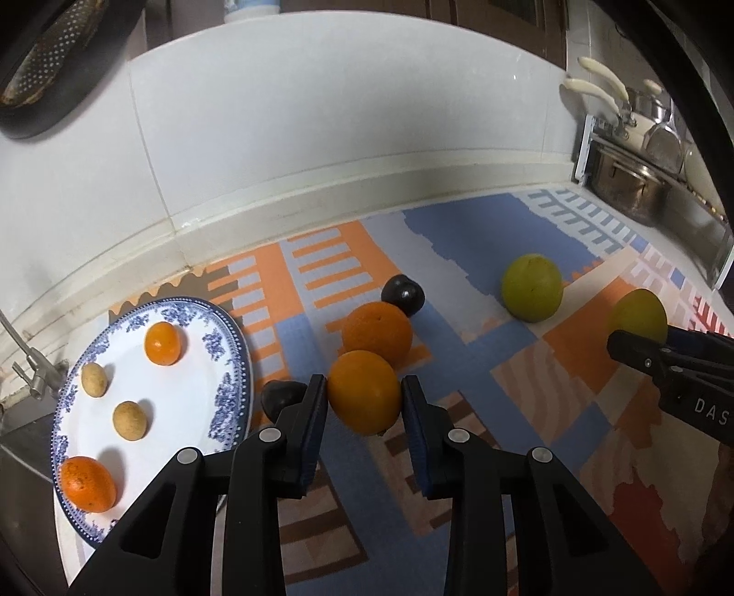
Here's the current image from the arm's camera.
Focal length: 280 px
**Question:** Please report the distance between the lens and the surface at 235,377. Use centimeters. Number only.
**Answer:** 15.4

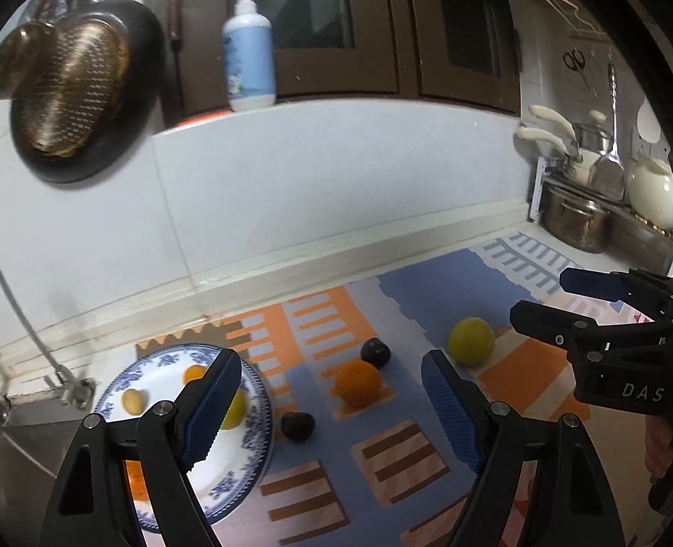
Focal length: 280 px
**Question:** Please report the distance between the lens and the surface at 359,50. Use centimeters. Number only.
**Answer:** 32.2

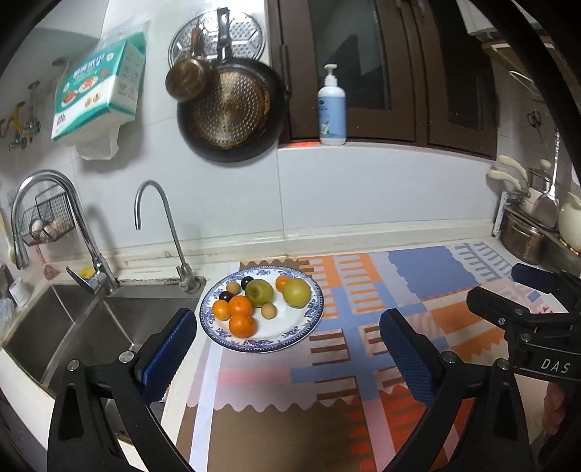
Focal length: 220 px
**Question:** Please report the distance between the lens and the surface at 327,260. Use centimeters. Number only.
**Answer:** 49.4

